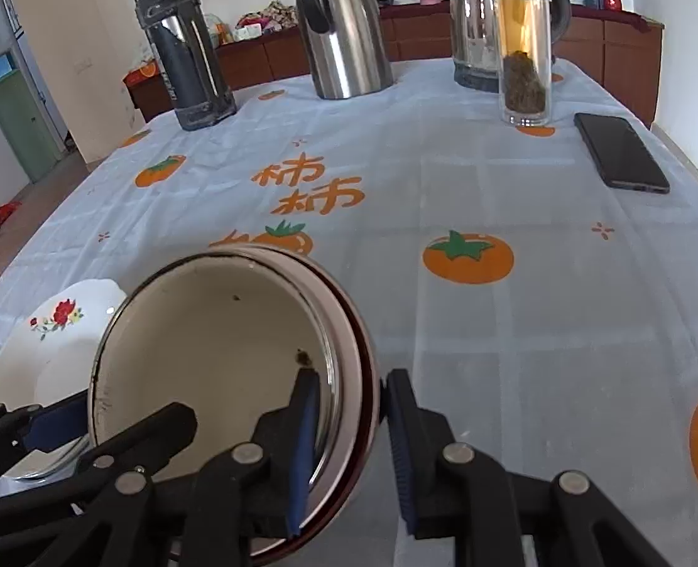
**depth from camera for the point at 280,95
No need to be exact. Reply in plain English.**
I'd say 65 cm.

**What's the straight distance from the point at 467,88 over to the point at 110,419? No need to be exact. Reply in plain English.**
Just about 59 cm.

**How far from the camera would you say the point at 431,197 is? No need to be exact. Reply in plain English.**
Depth: 32 cm.

